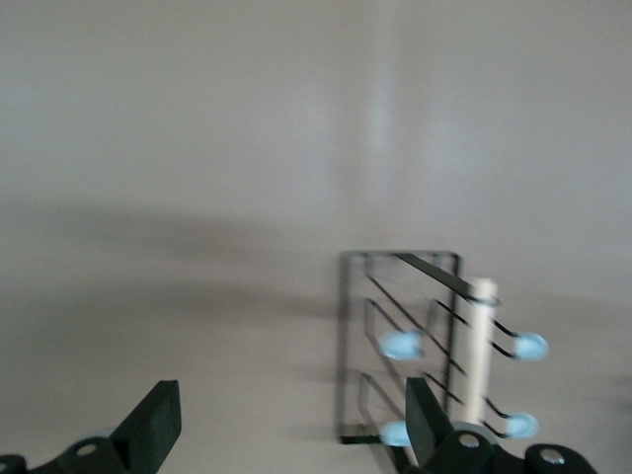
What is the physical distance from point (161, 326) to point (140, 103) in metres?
0.23

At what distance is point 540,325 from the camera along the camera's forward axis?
46.2 centimetres

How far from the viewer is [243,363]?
429 mm

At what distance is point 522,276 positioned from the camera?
17.70 inches

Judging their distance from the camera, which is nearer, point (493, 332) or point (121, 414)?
point (121, 414)

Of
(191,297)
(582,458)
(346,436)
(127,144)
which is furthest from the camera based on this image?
(346,436)

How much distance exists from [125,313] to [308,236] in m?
0.21

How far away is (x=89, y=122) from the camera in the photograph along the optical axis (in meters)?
0.38

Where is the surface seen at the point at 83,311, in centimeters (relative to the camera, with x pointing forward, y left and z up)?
(40.1, 24.9, -7.4)

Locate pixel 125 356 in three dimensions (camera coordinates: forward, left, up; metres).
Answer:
(0.413, 0.210, -0.126)

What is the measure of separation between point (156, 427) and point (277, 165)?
0.31 metres

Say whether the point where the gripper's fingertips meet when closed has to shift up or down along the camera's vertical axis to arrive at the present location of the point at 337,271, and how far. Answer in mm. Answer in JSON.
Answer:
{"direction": "up", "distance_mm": 29}

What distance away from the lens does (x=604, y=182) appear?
0.44 m

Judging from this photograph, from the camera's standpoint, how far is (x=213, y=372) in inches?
16.80

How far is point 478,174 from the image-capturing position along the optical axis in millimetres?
425

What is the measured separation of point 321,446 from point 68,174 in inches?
16.14

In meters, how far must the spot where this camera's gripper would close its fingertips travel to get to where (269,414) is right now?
0.31

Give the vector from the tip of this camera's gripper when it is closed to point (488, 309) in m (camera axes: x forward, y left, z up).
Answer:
(0.103, -0.129, 0.014)

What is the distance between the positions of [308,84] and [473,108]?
0.18m

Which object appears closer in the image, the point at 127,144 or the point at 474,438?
the point at 474,438

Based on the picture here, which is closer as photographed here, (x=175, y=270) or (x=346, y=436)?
(x=175, y=270)

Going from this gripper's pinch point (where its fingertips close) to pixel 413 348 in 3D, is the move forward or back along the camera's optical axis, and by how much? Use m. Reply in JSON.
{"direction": "forward", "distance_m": 0.122}

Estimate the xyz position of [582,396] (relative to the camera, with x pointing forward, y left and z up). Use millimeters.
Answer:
(483, -335, -198)

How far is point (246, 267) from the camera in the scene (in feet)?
1.36

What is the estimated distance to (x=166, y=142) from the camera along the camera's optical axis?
0.39 meters

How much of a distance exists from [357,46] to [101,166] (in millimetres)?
288

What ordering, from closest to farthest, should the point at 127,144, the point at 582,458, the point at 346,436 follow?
the point at 582,458 < the point at 127,144 < the point at 346,436
